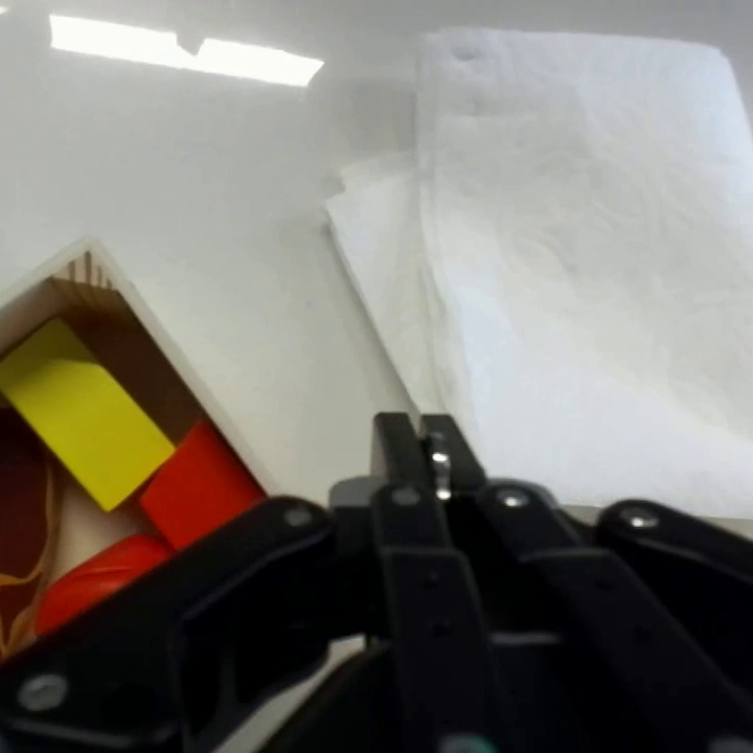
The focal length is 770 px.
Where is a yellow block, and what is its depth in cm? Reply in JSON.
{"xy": [101, 435], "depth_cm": 24.4}
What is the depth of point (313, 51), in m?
0.30
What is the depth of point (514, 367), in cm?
25.2
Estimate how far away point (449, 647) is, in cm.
8.5
